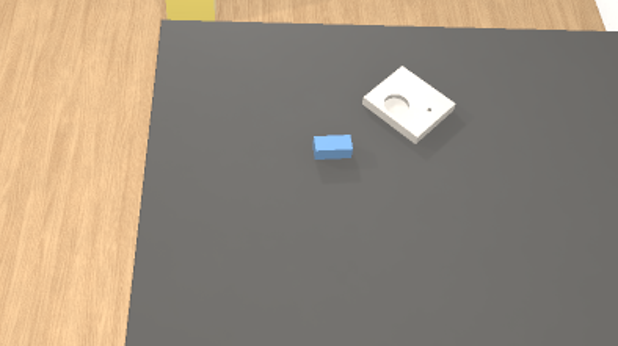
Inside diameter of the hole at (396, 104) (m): 0.037 m
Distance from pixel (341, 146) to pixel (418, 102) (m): 0.145 m
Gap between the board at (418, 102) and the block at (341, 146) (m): 0.069 m
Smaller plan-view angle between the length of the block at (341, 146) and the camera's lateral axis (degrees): 6°
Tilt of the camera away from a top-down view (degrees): 35°
